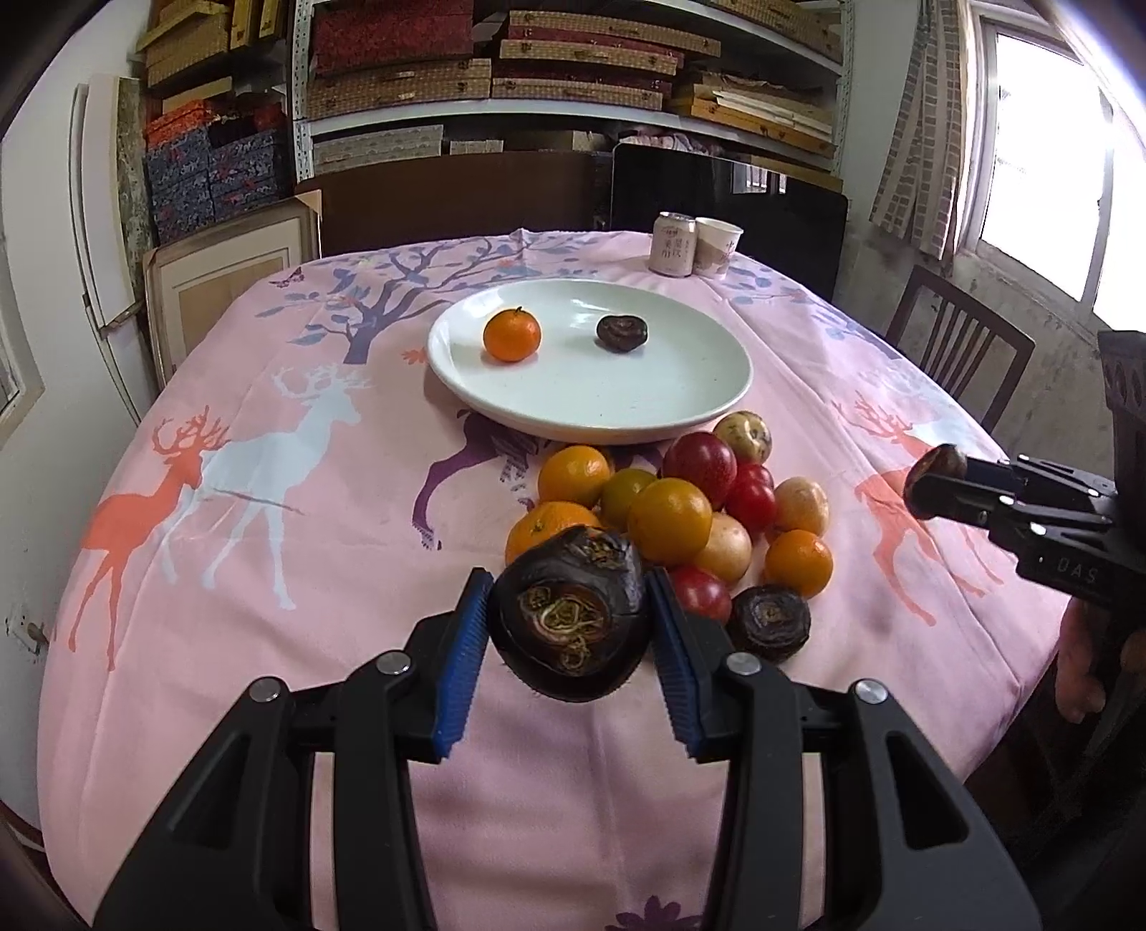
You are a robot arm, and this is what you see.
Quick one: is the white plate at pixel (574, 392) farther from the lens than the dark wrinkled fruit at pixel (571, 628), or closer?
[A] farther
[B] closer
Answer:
A
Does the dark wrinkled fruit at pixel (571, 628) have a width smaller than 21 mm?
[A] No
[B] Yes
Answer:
A
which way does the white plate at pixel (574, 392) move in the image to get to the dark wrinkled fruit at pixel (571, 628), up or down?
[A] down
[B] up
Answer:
A
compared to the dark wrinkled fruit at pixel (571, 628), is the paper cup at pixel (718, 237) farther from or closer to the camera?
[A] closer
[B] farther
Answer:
B
